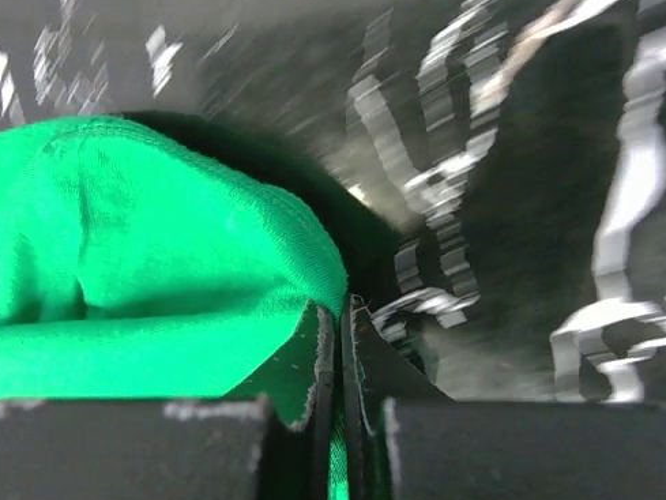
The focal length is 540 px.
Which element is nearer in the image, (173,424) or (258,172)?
(173,424)

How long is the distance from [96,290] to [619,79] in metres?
0.163

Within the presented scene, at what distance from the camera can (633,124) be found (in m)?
0.117

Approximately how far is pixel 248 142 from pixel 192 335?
0.192 feet

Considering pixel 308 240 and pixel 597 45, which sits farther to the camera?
pixel 308 240

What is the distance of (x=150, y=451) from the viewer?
33 millimetres

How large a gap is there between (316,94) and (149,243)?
0.227ft

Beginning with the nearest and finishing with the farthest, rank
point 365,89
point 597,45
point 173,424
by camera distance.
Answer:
point 173,424, point 597,45, point 365,89

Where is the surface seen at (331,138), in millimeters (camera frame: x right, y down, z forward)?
(0, -30, 145)

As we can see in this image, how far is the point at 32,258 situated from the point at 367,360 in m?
0.139

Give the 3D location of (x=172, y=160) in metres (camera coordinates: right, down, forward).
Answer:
(-0.045, -0.025, 0.150)

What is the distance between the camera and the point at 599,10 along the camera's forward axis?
11.3 centimetres

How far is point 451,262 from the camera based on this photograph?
0.142 metres

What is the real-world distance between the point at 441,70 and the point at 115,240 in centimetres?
11.1

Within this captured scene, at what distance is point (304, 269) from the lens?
0.138 metres

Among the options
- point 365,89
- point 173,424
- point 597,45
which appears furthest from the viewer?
point 365,89

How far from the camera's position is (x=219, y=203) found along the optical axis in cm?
14.8

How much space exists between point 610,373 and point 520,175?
0.057 m

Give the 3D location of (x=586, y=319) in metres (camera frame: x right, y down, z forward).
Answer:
(0.064, 0.018, 0.134)

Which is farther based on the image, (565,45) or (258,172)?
(258,172)

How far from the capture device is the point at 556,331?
137 mm

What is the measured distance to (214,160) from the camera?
0.160m

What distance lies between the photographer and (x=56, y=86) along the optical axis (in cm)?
17.5
